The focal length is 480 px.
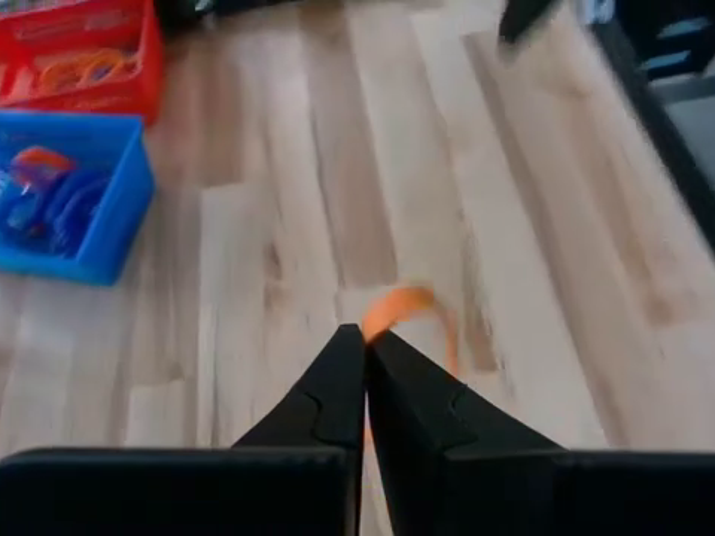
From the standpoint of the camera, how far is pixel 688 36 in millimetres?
546

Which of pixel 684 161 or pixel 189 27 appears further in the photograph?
pixel 189 27

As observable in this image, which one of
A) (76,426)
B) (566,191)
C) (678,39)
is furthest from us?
(678,39)

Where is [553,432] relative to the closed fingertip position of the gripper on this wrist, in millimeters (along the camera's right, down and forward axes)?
(101, 67, 151)

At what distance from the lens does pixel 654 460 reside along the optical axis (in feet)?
0.120

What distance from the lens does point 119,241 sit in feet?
1.034

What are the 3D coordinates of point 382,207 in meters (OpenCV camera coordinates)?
(0.016, -0.041, 0.334)

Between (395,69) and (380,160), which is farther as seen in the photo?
(395,69)

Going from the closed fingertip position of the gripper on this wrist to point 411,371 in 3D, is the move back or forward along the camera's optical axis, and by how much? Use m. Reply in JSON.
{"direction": "back", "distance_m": 0.028}

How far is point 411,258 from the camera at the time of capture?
12.37 inches

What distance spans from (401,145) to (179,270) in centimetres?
18.3

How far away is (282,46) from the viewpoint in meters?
0.419

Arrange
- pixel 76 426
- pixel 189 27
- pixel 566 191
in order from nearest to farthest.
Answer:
pixel 76 426 → pixel 566 191 → pixel 189 27

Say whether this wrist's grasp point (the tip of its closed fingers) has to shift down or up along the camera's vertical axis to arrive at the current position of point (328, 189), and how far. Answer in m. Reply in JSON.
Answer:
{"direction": "up", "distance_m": 0.076}

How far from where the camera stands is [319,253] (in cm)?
32.1

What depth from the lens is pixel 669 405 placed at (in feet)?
0.863

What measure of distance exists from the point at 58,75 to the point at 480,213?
0.382m

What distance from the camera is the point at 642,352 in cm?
27.7

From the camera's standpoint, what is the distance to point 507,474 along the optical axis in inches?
1.73

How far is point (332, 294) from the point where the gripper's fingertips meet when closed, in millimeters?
198

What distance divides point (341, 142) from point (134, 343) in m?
0.205

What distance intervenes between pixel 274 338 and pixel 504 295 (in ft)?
0.465

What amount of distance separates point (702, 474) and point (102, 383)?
12.62 inches

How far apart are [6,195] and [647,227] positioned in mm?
430

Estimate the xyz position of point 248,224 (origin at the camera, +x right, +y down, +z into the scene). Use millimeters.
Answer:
(-78, -31, 337)

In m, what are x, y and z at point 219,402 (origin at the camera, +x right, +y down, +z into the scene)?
(-0.082, 0.080, 0.280)

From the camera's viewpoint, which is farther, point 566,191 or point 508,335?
point 566,191
